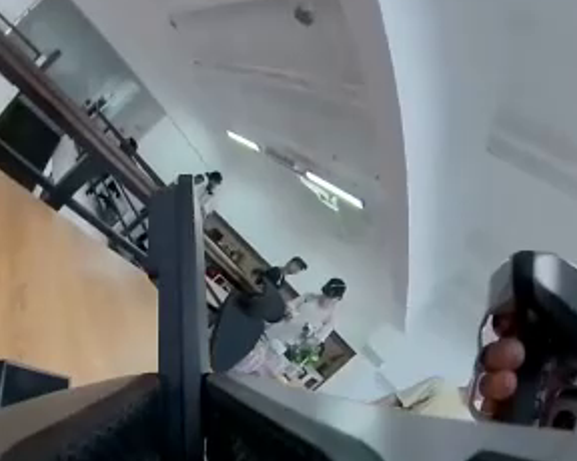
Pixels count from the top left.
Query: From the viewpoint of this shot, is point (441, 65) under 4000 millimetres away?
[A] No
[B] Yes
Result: [B]
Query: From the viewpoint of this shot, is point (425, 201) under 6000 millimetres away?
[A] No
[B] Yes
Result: [B]
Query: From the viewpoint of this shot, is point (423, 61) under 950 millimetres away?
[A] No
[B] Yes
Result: [A]
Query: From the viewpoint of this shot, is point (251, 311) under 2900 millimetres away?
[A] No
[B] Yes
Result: [B]
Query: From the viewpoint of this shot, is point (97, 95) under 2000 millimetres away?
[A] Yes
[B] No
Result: [B]
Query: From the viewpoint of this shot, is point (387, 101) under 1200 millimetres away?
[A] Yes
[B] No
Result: [B]
